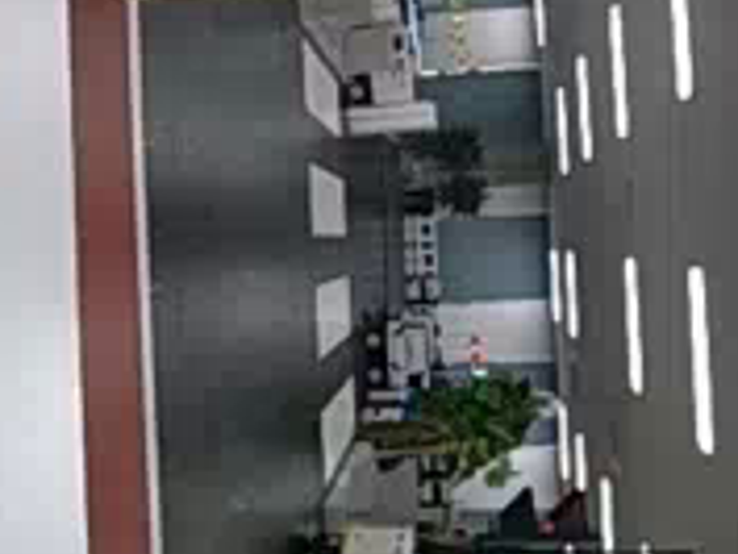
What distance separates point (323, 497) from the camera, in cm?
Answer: approximately 674.9 centimeters
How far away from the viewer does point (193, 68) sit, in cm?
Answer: approximately 403.3 centimeters
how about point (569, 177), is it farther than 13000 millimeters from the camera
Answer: no
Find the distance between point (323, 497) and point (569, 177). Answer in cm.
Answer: approximately 474.4 centimeters
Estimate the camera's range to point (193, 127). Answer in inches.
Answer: approximately 158.1 inches
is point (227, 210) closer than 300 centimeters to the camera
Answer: no
